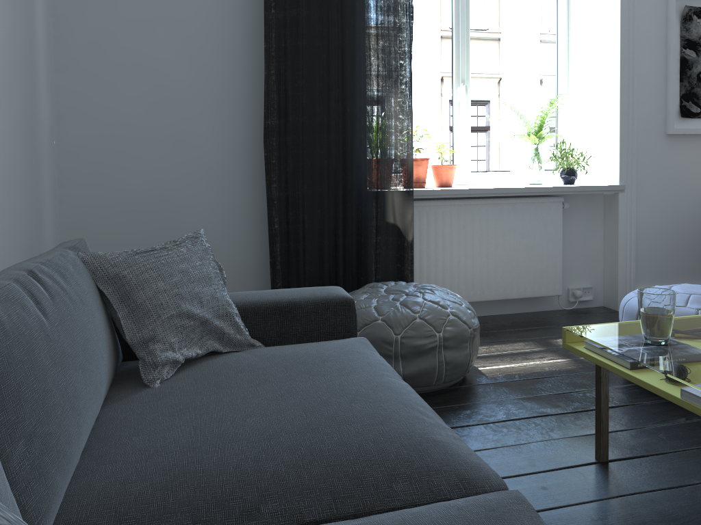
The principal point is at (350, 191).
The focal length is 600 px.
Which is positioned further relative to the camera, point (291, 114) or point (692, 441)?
point (291, 114)

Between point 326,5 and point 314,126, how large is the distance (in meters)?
0.61

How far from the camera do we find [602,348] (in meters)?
1.73

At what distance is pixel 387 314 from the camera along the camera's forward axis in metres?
2.39

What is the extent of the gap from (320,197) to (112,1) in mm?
1391

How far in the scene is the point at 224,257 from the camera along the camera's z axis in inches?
122

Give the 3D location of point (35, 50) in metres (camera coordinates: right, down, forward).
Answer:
(-1.35, -0.60, 2.59)

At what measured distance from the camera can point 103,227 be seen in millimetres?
2954

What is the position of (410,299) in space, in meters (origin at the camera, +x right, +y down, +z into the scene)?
(0.24, 0.44, 2.45)

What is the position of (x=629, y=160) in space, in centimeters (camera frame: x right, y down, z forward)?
(168, -18, 363)

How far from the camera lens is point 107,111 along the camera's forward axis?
2938mm

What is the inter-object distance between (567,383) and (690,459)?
66 centimetres

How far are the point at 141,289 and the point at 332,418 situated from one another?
64 cm

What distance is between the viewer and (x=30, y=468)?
34.8 inches

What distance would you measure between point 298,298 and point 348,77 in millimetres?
1492

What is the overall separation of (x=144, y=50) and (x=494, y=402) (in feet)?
7.43

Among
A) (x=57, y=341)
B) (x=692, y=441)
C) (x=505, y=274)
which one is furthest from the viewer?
(x=505, y=274)

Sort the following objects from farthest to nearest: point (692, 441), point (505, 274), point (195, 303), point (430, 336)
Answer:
point (505, 274) > point (430, 336) > point (692, 441) > point (195, 303)

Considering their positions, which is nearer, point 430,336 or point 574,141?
point 430,336

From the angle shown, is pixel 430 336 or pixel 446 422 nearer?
pixel 446 422

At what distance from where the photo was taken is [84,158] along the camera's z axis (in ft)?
9.58

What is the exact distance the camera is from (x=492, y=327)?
11.0ft

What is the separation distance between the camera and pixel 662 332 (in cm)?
166
